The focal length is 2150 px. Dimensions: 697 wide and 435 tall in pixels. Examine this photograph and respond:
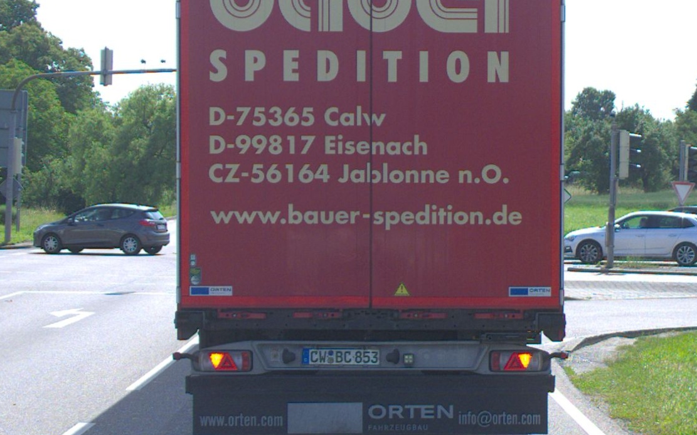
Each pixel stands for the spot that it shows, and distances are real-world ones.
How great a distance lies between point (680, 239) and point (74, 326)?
1293 inches

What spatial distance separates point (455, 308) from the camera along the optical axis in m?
13.9

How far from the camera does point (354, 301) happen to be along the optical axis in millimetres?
13907

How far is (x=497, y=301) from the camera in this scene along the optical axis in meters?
13.9

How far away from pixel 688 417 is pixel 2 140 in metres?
65.5

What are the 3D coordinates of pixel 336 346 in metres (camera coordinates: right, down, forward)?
(-0.09, 0.96, 16.10)

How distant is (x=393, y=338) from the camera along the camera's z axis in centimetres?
1614

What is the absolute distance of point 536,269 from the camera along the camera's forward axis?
13.9m

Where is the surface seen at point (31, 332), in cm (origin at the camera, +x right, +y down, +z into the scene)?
(-388, 140, 2642)

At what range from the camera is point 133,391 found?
60.4ft

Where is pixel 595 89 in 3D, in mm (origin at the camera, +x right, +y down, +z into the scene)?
(1589, -821, 13836)

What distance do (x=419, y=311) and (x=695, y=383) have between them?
5794mm

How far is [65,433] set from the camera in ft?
49.4

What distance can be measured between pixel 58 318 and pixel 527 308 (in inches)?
652

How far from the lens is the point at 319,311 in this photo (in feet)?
46.1

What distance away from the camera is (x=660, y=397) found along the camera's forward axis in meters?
17.8

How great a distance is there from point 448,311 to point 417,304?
0.20 metres
